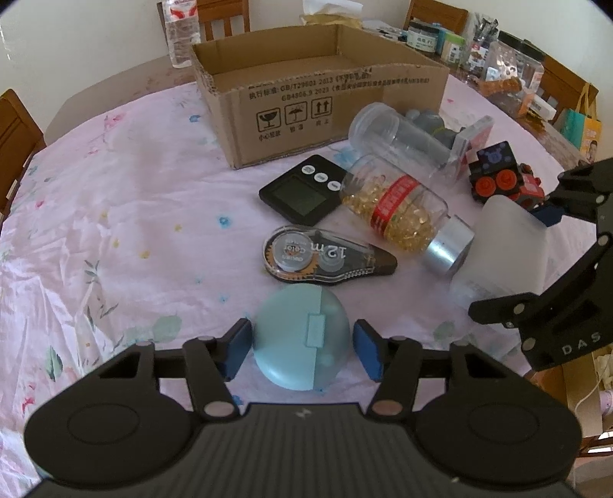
**What depth does the camera see the round pale blue case at (x=303, y=337) at (inches)? Digits only.**
5.4

**the depth at the correction tape dispenser at (x=326, y=257) (inches)? Digits only.**
7.1

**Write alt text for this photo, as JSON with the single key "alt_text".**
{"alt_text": "Black robot grippers over a cluttered table with a floral cloth, small household items and an open cardboard box"}

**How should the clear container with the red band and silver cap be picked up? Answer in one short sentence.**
Grip it gently around its clear body, keeping the cap closed so nothing inside spills out.

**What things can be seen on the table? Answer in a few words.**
Cardboard box, black timer, correction tape, round pale blue case, clear containers, toy vehicle

**Checking: how far is the capsule bottle at (x=402, y=215) from my camera right now (inches)? Digits only.**
6.6

